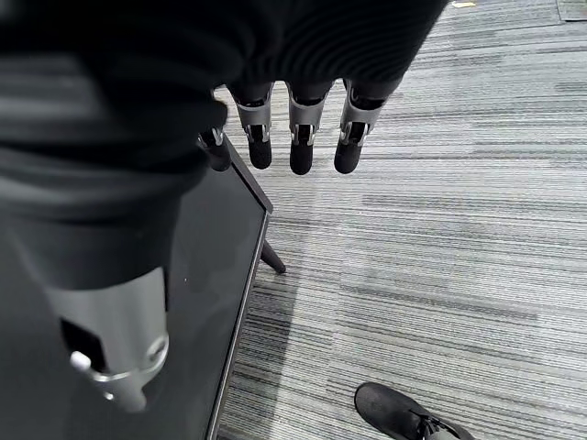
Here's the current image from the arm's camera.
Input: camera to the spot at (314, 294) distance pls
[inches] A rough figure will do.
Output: 23 inches
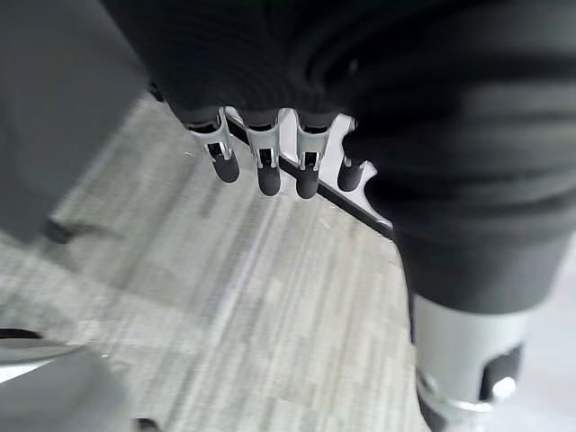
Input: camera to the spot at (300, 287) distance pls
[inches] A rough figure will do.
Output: 28 inches
